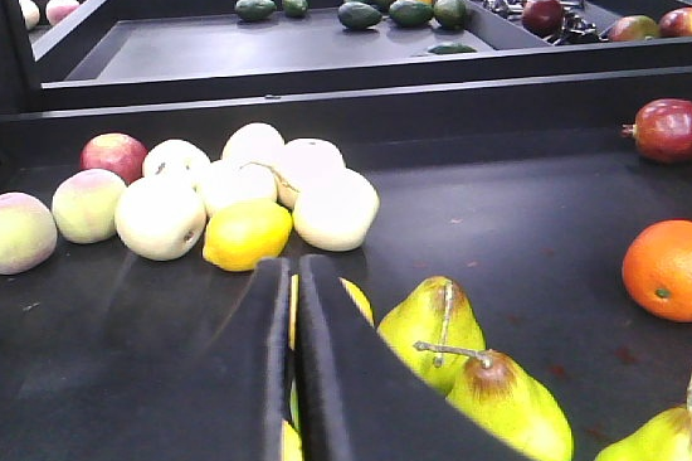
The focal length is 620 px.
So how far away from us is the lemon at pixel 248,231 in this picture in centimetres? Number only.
57.8
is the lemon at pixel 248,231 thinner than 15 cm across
Yes.
